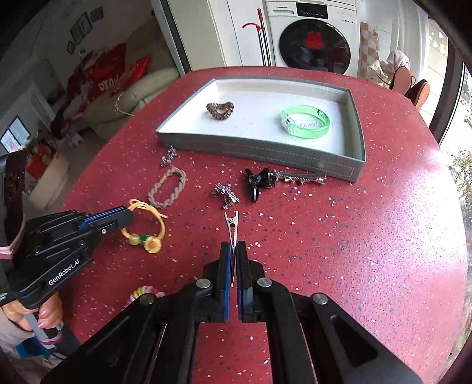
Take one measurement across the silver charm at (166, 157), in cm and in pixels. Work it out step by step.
True span ≈ 3.1 cm
Edge pixels: (160, 164), (175, 149)
Span in the image = √((175 - 160)² + (164 - 149)²) = 21 px
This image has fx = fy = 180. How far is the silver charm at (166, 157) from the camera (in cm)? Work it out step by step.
Distance = focal length · true span / span in the image = 180 · 3.1 / 21 = 26.6 cm
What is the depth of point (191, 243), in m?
0.182
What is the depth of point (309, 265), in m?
0.146
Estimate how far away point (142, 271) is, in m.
0.174
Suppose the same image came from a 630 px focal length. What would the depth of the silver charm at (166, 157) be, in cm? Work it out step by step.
Distance = focal length · true span / span in the image = 630 · 3.1 / 21 = 93.0 cm
